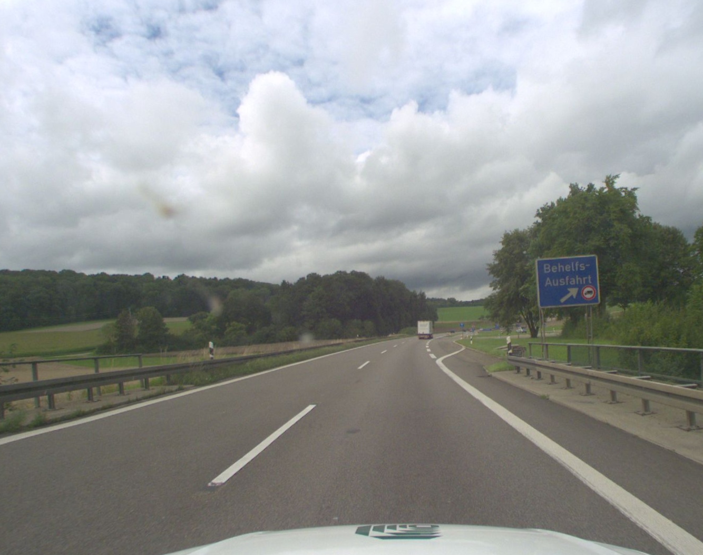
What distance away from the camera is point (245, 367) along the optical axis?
2140 cm

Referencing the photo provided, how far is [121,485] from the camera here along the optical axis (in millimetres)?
5192

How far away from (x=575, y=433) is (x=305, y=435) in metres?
3.99

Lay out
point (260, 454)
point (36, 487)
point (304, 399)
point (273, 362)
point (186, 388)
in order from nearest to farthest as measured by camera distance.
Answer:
point (36, 487)
point (260, 454)
point (304, 399)
point (186, 388)
point (273, 362)

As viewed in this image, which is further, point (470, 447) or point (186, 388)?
point (186, 388)

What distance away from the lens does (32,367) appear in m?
11.3

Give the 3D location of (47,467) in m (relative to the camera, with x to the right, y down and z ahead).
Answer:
(-3.46, 2.16, 5.95)

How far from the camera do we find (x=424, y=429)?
7703 mm

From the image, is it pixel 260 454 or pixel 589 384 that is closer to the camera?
pixel 260 454

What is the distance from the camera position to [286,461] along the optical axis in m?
5.99

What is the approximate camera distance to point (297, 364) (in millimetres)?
26250

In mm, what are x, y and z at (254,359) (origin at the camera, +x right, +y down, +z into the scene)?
(-4339, 3754, 23526)

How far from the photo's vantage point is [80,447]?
700 centimetres

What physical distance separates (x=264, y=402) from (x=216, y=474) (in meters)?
5.98

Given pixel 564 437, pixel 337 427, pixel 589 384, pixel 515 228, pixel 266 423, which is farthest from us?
pixel 515 228

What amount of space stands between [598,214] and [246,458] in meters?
42.2

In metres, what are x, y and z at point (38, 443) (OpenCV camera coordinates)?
(-4.32, 2.30, 7.26)

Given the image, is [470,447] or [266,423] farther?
[266,423]

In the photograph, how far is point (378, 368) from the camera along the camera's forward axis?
72.0 ft

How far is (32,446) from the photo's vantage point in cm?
721

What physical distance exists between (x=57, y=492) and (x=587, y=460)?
5672mm

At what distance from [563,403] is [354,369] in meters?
12.7

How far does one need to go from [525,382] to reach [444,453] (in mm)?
8751
